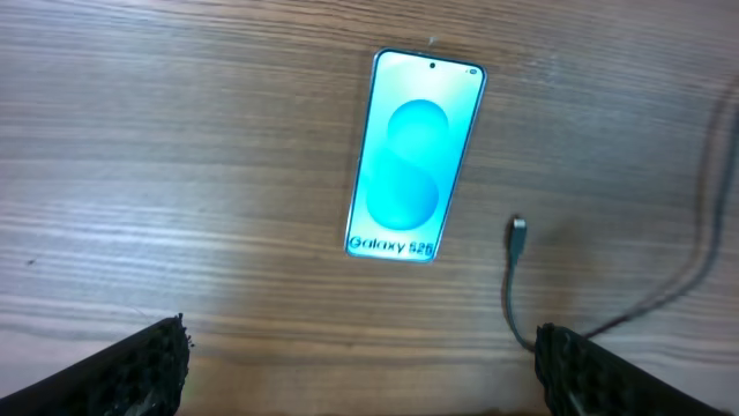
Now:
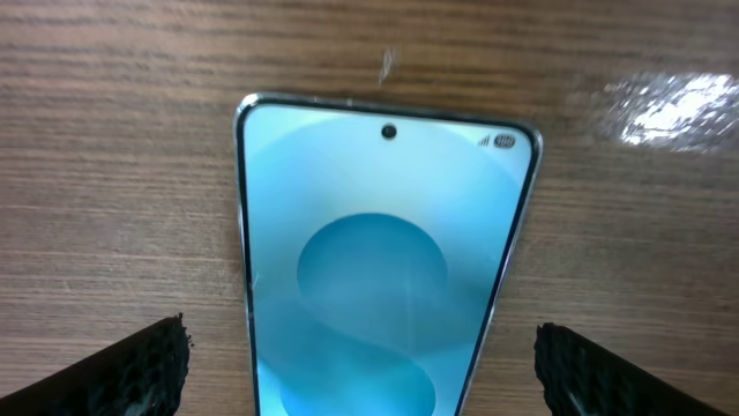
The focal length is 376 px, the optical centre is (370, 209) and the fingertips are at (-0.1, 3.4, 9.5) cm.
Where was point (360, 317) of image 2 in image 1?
[409, 153]
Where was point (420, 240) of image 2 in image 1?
[438, 113]
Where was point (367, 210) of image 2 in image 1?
[421, 98]
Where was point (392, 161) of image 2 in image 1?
[432, 78]
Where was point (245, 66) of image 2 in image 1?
[377, 36]
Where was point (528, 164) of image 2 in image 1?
[480, 82]
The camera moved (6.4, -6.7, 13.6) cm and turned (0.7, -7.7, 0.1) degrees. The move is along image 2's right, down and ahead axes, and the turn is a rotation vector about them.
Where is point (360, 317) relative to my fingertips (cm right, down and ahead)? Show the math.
In image 1: (409, 153)
Lens distortion: small
Corrected for the turn = (409, 153) rotated by (-0.7, 7.7, -0.1) degrees = (461, 156)
Parallax in y = 156 - 317 = -161 px
Pixels from centre = 156 - 209 = -53 px
Depth = (focal length × move down - pixels from centre × move ahead) / parallax = (376 × (-6.7) - (-53) × 13.6) / (-161) = (-2519.2 - (-720.8)) / (-161) = -1798.4 / (-161) = 11.2 cm
Right of the camera = (x - centre x) × depth / focal length = (360 - 370) × 11.2 / 376 = -0.3 cm
Down from the camera = (y - centre y) × depth / focal length = (317 - 209) × 11.2 / 376 = 3.2 cm
Offset = (right, down, depth) - fingertips = (-0.3, 3.2, 11.2) - (-0.1, 3.4, 9.5) = (-0.2, -0.2, 1.7) cm
Between the fingers? no
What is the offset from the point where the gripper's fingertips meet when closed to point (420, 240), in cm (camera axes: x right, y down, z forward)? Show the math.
In image 1: (438, 113)
Lens distortion: small
Corrected for the turn = (438, 113) rotated by (-0.7, 7.7, -0.1) degrees = (491, 115)
Parallax in y = 115 - 240 = -125 px
Pixels from centre = 115 - 209 = -94 px
Depth = (focal length × move down - pixels from centre × move ahead) / parallax = (376 × (-6.7) - (-94) × 13.6) / (-125) = (-2519.2 - (-1278.4)) / (-125) = -1240.8 / (-125) = 9.9 cm
Right of the camera = (x - centre x) × depth / focal length = (420 - 370) × 9.9 / 376 = 1.3 cm
Down from the camera = (y - centre y) × depth / focal length = (240 - 209) × 9.9 / 376 = 0.8 cm
Offset = (right, down, depth) - fingertips = (1.3, 0.8, 9.9) - (-0.1, 3.4, 9.5) = (1.4, -2.6, 0.4) cm
Between the fingers? no
